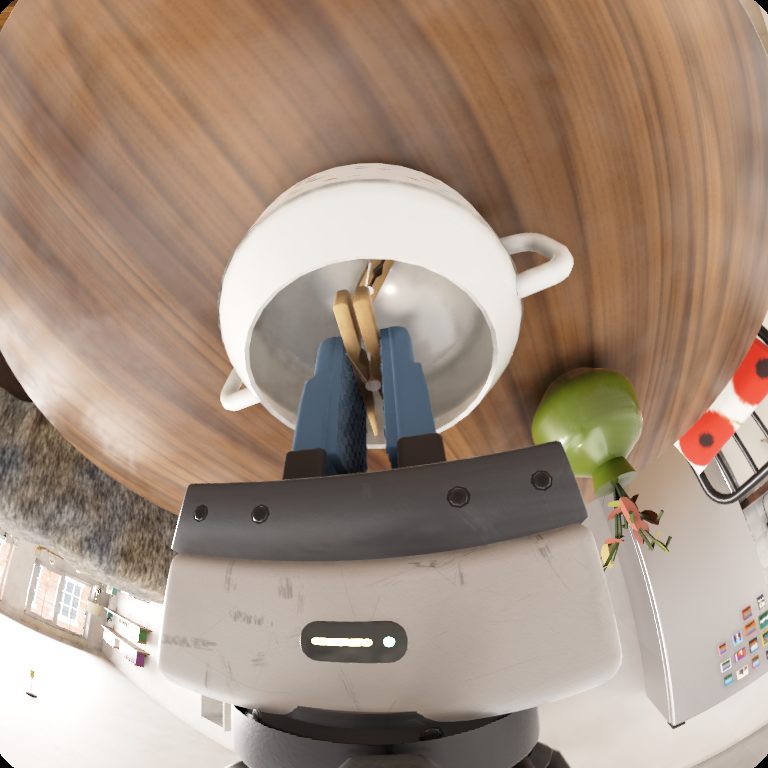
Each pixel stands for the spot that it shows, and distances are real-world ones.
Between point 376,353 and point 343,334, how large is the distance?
1.4cm

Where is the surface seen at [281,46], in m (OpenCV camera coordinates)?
(-0.050, -0.165, 0.089)

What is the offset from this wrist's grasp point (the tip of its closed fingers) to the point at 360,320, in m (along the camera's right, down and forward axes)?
(-0.003, -0.014, -0.027)

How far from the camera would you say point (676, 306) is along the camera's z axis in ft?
0.664

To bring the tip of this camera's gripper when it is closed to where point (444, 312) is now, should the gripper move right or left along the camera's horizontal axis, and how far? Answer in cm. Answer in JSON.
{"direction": "right", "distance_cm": 4.2}

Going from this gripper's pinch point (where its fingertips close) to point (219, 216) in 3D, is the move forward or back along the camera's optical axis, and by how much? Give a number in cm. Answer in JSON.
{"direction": "forward", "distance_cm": 2.3}

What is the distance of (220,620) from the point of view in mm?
46

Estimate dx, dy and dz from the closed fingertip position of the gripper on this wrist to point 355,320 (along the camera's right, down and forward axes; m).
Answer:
(-0.005, -0.016, -0.020)

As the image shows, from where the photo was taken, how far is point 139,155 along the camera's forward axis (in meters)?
0.115

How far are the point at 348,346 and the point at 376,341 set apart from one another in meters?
0.010

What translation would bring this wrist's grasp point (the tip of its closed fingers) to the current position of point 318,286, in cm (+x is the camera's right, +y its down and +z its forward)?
(-3.6, -5.4, 5.9)

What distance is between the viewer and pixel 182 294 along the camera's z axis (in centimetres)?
18.7

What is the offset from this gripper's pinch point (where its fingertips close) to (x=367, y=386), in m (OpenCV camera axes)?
(-0.002, 0.007, -0.006)

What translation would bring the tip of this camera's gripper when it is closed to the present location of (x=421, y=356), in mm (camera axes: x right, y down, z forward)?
(29, -11, 78)

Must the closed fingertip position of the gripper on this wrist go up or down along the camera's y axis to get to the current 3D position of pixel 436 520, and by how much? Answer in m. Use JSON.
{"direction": "down", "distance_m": 0.033}

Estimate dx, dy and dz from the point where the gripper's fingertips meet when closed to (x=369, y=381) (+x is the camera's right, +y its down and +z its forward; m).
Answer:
(-0.001, 0.006, -0.008)

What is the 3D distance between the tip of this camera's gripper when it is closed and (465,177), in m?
0.118

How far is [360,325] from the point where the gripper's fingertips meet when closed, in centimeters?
2.8

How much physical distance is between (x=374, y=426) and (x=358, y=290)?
2.58 inches

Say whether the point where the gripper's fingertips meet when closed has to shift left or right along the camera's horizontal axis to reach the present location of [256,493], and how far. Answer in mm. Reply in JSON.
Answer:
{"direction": "left", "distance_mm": 25}
